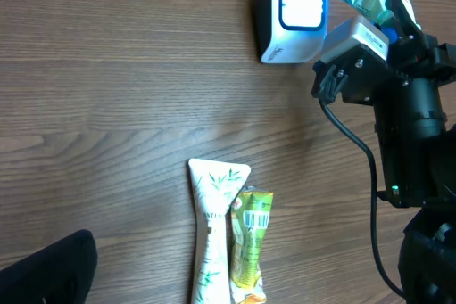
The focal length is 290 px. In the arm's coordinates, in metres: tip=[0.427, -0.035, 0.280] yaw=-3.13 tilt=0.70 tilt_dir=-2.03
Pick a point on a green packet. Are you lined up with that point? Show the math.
Green packet: at (252, 201)
Where the gripper would land, going straight down: (160, 204)
Gap right in the image ≈ 0.098 m
Gap up in the image ≈ 0.006 m
Image right, in the arm's axes = (cos(yaw), sin(yaw)) = (cos(-3.13), sin(-3.13)) = (-1.000, -0.012)
Image up, in the arm's axes = (-sin(yaw), cos(yaw)) = (0.012, -1.000)
Move = gap right × image right + gap up × image up = 0.098 × (-1.000, -0.012) + 0.006 × (0.012, -1.000) = (-0.098, -0.007) m
Goal = tip + move = (0.427, -0.035) + (-0.098, -0.007) = (0.329, -0.042) m
Distance to move = √((-0.098)² + (-0.007)²) = 0.098 m
Lined up (within 0.02 m)? 0.098 ≥ 0.02, so no
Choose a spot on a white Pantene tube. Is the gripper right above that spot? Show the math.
White Pantene tube: at (219, 177)
Where the gripper would land, going straight down: (160, 204)
Gap right in the image ≈ 0.065 m
Gap up in the image ≈ 0.033 m
Image right, in the arm's axes = (cos(yaw), sin(yaw)) = (cos(-3.13), sin(-3.13)) = (-1.000, -0.012)
Image up, in the arm's axes = (-sin(yaw), cos(yaw)) = (0.012, -1.000)
Move = gap right × image right + gap up × image up = 0.065 × (-1.000, -0.012) + 0.033 × (0.012, -1.000) = (-0.065, -0.034) m
Goal = tip + move = (0.427, -0.035) + (-0.065, -0.034) = (0.362, -0.069) m
Distance to move = √((-0.065)² + (-0.034)²) = 0.073 m
Lined up (within 0.02 m)? 0.073 ≥ 0.02, so no
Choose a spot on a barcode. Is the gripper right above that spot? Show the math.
Barcode: at (256, 218)
Where the gripper would land, going straight down: (160, 204)
Gap right in the image ≈ 0.101 m
Gap up in the image ≈ -0.013 m
Image right, in the arm's axes = (cos(yaw), sin(yaw)) = (cos(-3.13), sin(-3.13)) = (-1.000, -0.012)
Image up, in the arm's axes = (-sin(yaw), cos(yaw)) = (0.012, -1.000)
Move = gap right × image right + gap up × image up = 0.101 × (-1.000, -0.012) + (-0.013) × (0.012, -1.000) = (-0.101, 0.012) m
Goal = tip + move = (0.427, -0.035) + (-0.101, 0.012) = (0.326, -0.023) m
Distance to move = √((-0.101)² + 0.012²) = 0.102 m
Lined up (within 0.02 m)? 0.102 ≥ 0.02, so no
